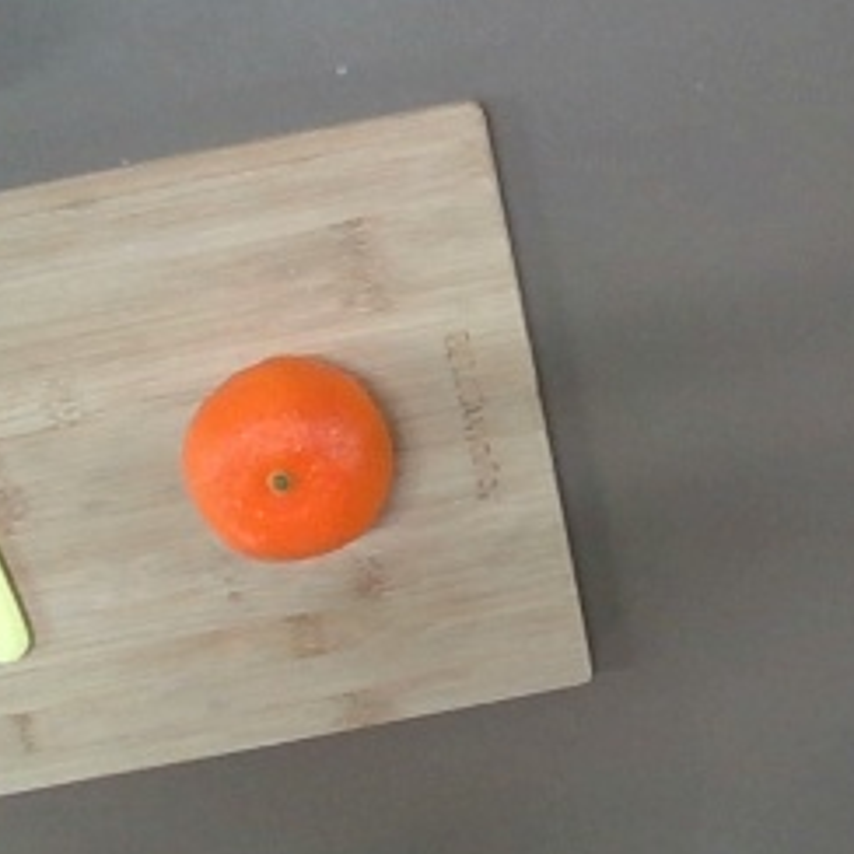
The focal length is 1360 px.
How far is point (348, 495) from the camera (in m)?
0.483
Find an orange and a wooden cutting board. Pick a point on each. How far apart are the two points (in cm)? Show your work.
Orange: at (288, 449), depth ≈ 47.1 cm
Wooden cutting board: at (85, 302), depth ≈ 50.9 cm
Difference in the image plane ≈ 9.9 cm
Depth difference = 50.9 - 47.1 = 3.8 cm
Straight-line distance = sqrt(difference in the image plane^2 + depth difference^2) = sqrt(9.9^2 + 3.8^2) = 10.6 cm
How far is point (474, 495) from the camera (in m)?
0.536
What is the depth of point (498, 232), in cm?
51.1
